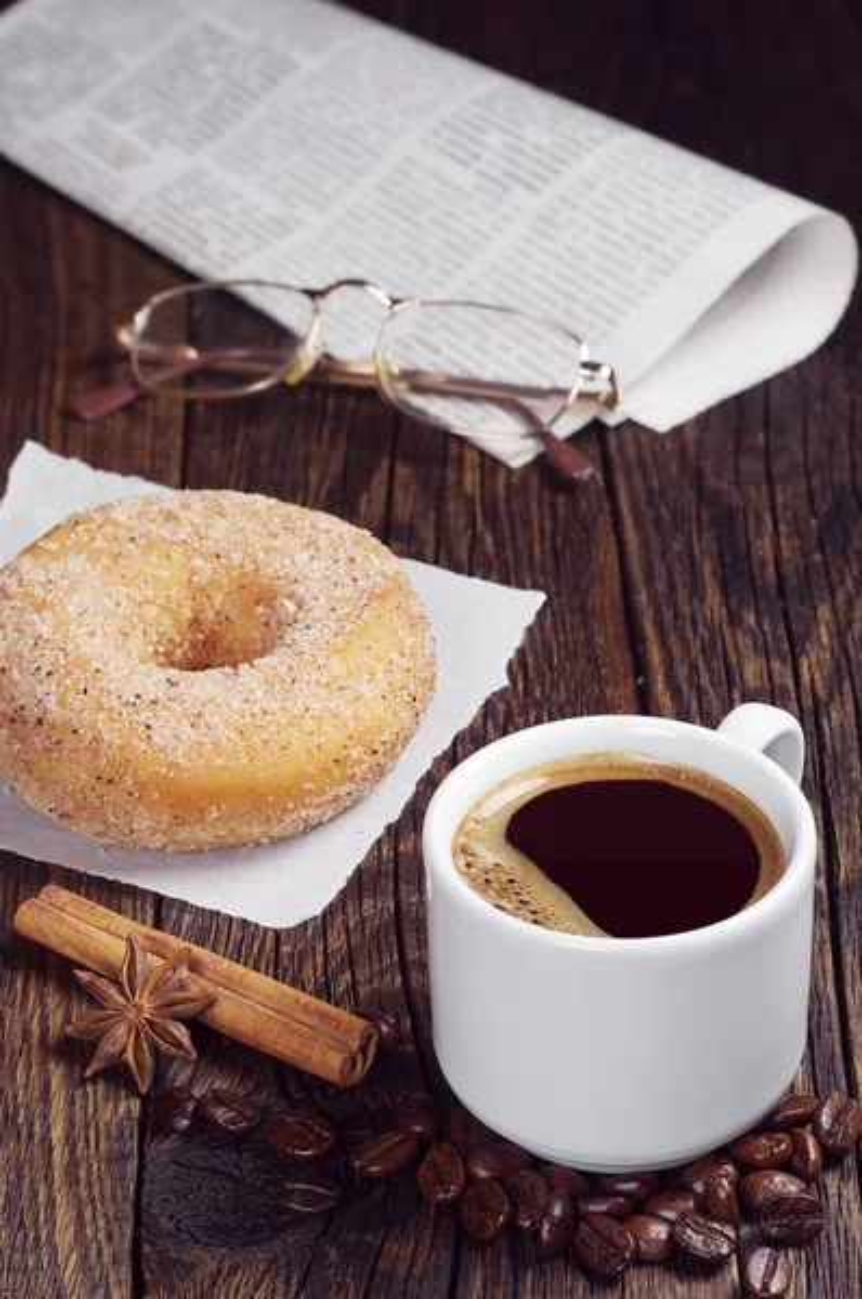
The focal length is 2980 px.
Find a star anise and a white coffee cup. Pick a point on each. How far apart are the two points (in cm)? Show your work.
Star anise: at (139, 1014), depth ≈ 54.8 cm
White coffee cup: at (624, 999), depth ≈ 49.7 cm
Difference across the image ≈ 8.6 cm
Depth difference = 54.8 − 49.7 = 5.1 cm
Distance = √(difference across the image² + depth difference²) = √(8.6² + 5.1²) = 10.0 cm
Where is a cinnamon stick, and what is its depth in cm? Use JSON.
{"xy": [226, 1003], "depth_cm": 55.1}
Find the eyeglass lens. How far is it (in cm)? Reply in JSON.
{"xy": [221, 338], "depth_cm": 77.4}
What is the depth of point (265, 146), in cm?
83.8
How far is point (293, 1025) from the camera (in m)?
0.545
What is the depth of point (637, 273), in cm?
76.8
